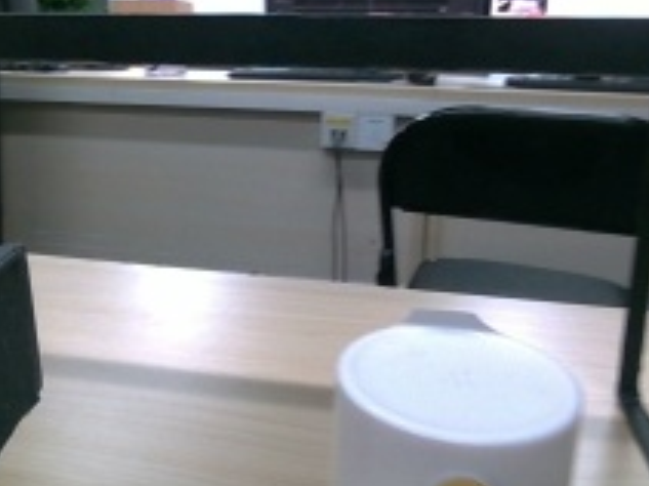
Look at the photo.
[request] the depth at the black shelf leg located at (641, 241) (metres)?
[reply] ~0.395 metres
[request] the depth at the spot at pixel (158, 50) (metres)?
[reply] ~0.205 metres
[request] the depth at the spot at pixel (63, 173) (metres)?
[reply] ~1.729 metres
[request] the depth at the spot at pixel (302, 373) (metres)?
[reply] ~0.436 metres
[request] the depth at the spot at pixel (53, 438) (metres)?
[reply] ~0.354 metres
[request] the depth at the spot at pixel (379, 44) (metres)?
[reply] ~0.195 metres
[request] What's the depth to the spot at pixel (143, 29) (metres)?
[reply] ~0.204 metres
